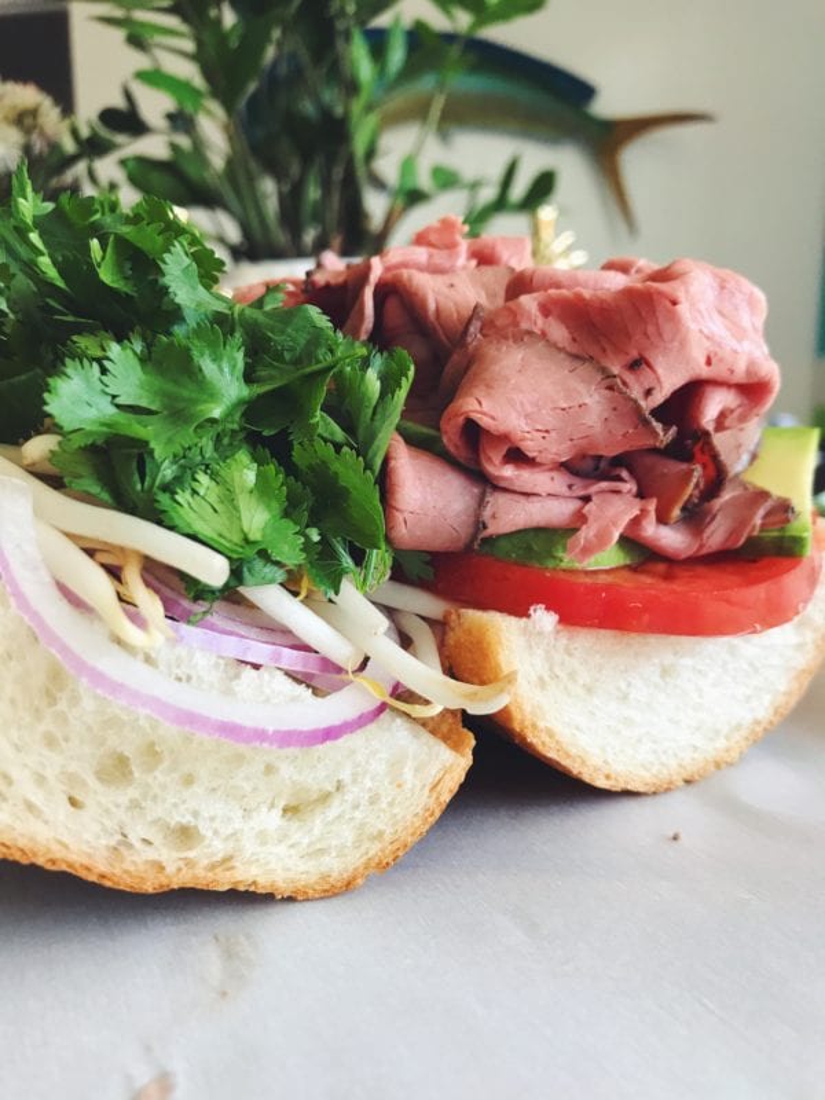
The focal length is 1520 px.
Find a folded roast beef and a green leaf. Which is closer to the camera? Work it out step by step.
Folded roast beef: at (567, 395), depth ≈ 29.7 cm
Green leaf: at (154, 391), depth ≈ 26.4 cm
Compare the depths: 26.4 < 29.7
Closer to the camera: green leaf
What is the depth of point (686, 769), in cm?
31.9
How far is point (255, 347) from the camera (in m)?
0.277
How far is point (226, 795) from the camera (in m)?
0.277
